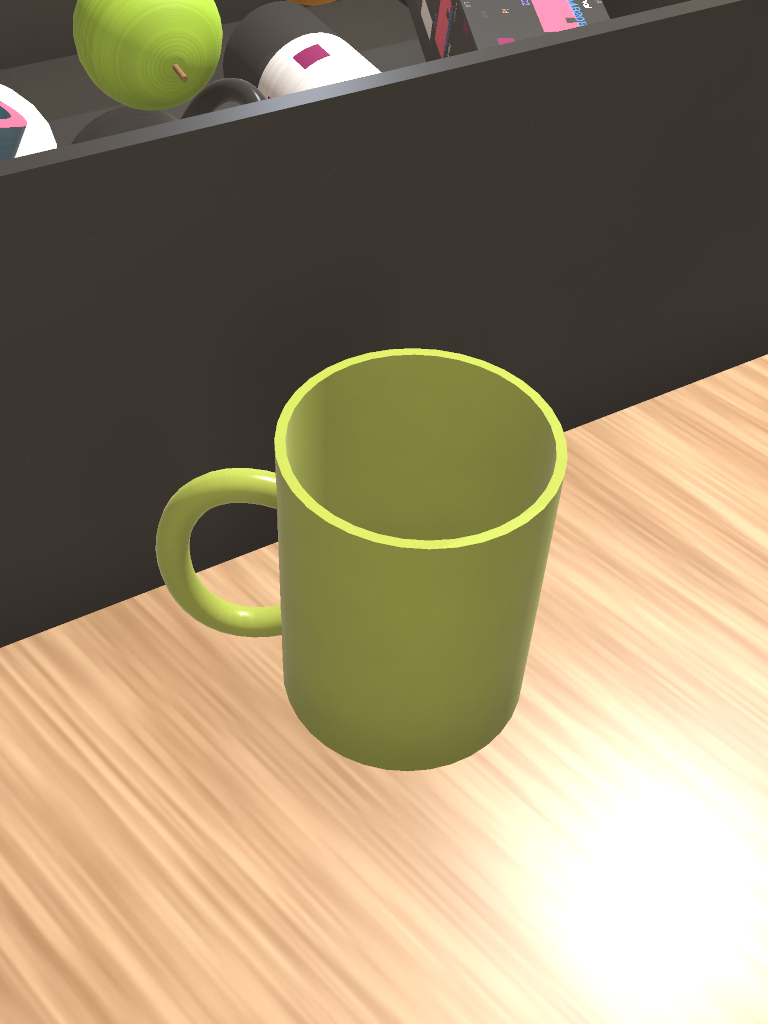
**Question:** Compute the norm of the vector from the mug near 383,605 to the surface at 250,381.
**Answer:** The distance from the mug near 383,605 to the surface at 250,381 is 10.1 cm.

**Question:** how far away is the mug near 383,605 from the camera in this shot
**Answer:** The mug near 383,605 is at a depth of 32.4 cm.

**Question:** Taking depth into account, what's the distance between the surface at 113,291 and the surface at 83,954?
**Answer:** Taking depth into account, the surface at 113,291 and the surface at 83,954 are 18.5 cm apart.

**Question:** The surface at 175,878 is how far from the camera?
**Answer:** The range from the camera to the surface at 175,878 is 35.4 cm.

